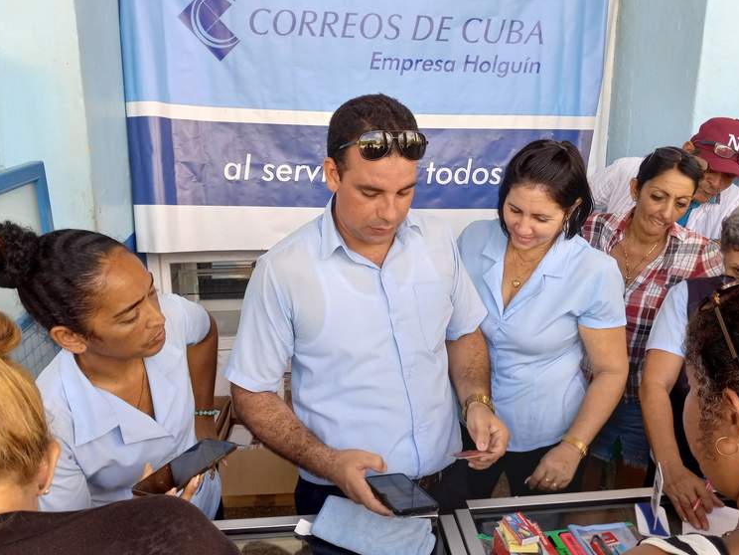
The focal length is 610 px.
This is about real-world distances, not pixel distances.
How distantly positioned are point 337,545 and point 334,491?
9.7 inches

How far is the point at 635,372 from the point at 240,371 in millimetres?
1265

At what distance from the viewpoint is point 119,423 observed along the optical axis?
4.32 ft

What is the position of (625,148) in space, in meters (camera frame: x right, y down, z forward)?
(1.35, -0.68, 3.18)

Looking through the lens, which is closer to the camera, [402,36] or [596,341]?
[596,341]

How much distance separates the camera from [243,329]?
56.5 inches

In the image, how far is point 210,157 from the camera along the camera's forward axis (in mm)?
2874

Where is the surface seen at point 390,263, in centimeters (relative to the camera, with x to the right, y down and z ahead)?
(5, -4, 148)

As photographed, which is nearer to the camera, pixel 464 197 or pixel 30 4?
pixel 30 4

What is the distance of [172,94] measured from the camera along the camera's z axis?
9.03ft

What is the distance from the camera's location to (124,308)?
4.21ft

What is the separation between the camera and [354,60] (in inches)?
114

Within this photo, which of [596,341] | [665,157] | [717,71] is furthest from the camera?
[717,71]

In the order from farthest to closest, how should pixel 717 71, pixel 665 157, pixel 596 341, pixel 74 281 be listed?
pixel 717 71 → pixel 665 157 → pixel 596 341 → pixel 74 281

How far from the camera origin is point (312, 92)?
288 cm

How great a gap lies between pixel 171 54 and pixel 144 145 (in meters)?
0.42

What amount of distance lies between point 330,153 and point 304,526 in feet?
2.72

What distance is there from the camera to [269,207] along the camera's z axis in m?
3.00

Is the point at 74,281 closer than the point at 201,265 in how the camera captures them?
Yes

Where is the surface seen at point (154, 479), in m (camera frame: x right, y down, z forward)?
(-0.41, 0.38, 1.18)

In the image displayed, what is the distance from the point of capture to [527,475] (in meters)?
1.79

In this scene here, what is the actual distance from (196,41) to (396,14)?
0.93 metres

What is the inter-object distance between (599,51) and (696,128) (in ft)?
2.07
